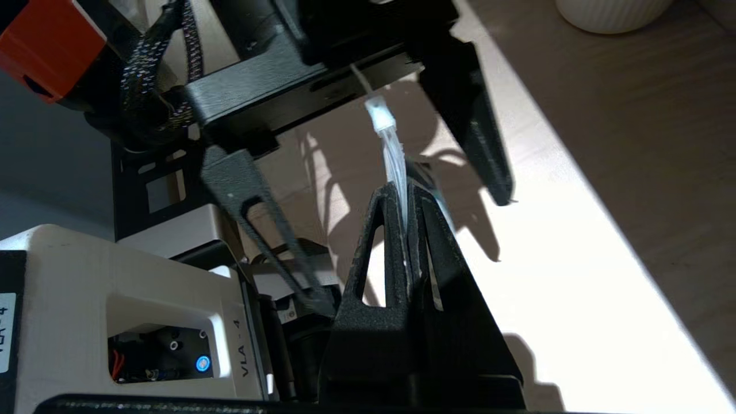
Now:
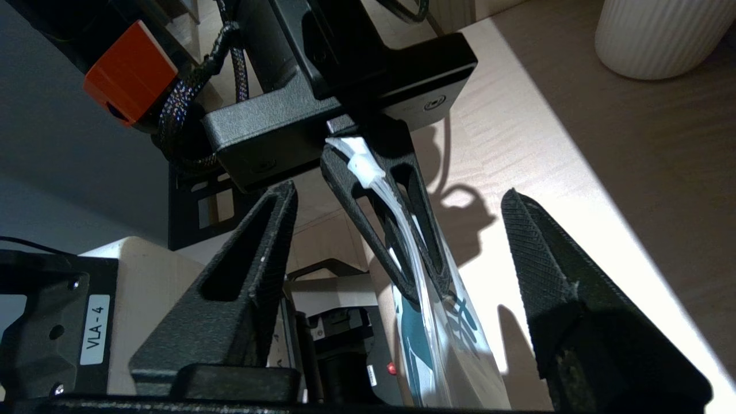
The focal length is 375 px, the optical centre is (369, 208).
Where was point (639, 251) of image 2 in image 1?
[602, 213]
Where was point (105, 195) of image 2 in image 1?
[49, 183]
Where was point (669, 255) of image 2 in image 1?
[631, 215]
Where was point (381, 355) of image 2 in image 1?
hidden
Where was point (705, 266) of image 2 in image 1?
[665, 224]
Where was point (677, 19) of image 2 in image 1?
out of view
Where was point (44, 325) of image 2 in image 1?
out of view
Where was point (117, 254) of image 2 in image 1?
[25, 245]
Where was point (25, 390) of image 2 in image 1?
out of view
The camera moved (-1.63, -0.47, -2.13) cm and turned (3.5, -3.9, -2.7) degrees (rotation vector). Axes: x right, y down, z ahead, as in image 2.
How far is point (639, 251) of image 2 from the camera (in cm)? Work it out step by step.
Match in image 1: (602, 213)
Lens distortion: small
With the camera's turn undone = (602, 213) rotated by (-3.5, 3.9, 2.7) degrees = (639, 249)
Disparity in y = 249 - 251 = -2 px, too small to triangulate
Estimated depth ≈ 27.2 cm
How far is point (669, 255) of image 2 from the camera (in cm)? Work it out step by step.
Match in image 1: (631, 215)
Lens distortion: small
With the camera's turn undone = (631, 215) rotated by (-3.5, 3.9, 2.7) degrees = (671, 253)
Disparity in x = 671 - 669 = 2 px, too small to triangulate
Estimated depth ≈ 26.5 cm
